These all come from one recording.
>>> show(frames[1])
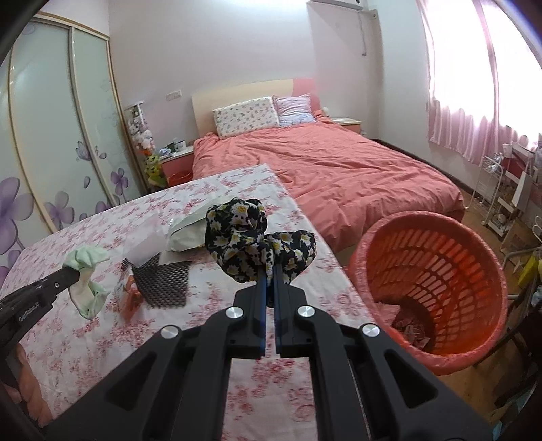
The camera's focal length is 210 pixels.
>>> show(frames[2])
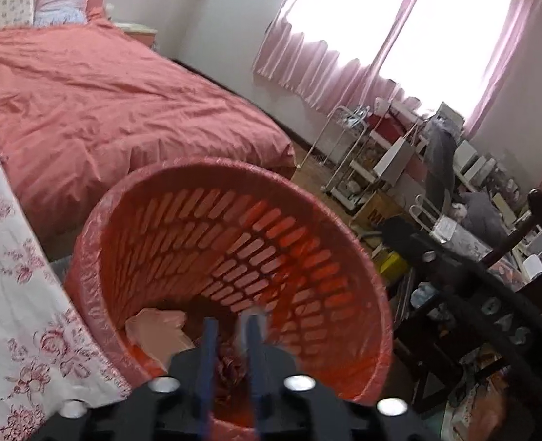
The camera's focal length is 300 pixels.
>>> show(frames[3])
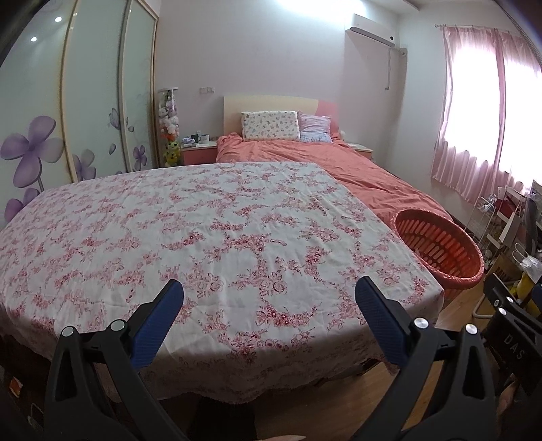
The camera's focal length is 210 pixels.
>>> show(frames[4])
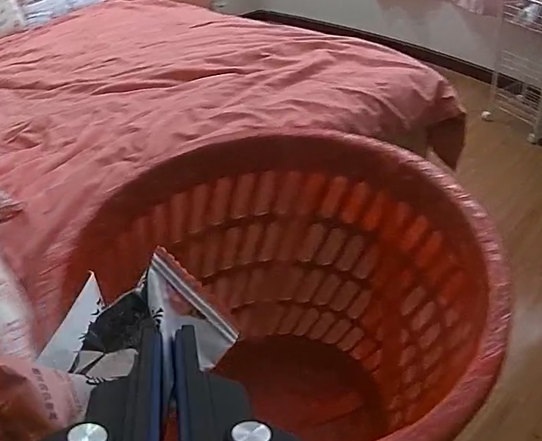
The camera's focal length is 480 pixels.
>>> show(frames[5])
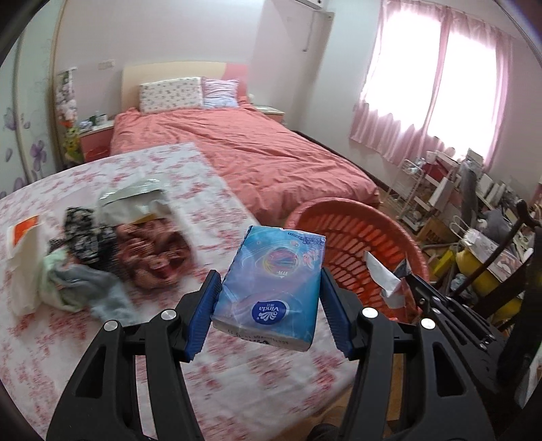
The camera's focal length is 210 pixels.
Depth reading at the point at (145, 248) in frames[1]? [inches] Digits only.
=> 12.6
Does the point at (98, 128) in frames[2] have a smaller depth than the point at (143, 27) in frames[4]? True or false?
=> true
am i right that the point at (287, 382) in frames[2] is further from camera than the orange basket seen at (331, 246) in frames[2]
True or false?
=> false
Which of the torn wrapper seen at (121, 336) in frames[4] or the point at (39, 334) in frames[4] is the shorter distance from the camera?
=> torn wrapper seen at (121, 336) in frames[4]
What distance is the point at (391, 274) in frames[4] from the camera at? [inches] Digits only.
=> 15.1
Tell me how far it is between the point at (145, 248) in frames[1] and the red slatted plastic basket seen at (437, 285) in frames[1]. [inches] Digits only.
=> 23.6
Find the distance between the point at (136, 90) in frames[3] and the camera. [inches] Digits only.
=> 59.6
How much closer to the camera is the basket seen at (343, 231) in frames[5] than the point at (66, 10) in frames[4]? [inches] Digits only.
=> 61.2
